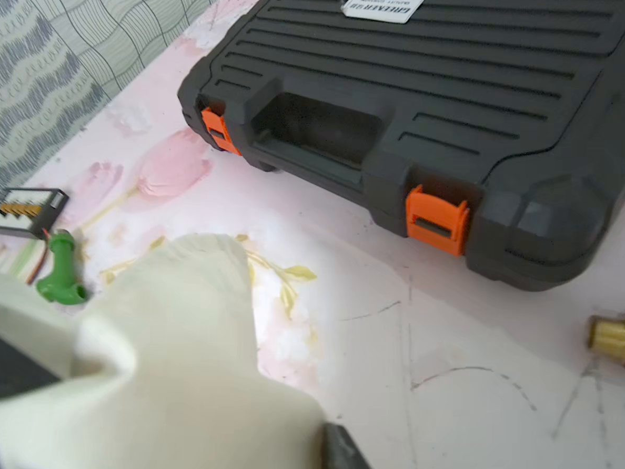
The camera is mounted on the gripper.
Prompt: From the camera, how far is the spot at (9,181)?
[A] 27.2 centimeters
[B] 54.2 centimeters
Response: B

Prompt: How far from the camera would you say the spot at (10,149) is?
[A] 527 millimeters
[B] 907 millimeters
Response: A

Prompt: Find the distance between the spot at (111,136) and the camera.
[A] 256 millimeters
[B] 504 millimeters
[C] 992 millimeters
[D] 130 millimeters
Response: B

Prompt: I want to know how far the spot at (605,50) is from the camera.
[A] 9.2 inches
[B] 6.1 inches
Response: A

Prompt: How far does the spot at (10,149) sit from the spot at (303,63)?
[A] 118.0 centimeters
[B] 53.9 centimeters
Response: B

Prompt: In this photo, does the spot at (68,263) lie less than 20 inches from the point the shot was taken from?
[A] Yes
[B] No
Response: A

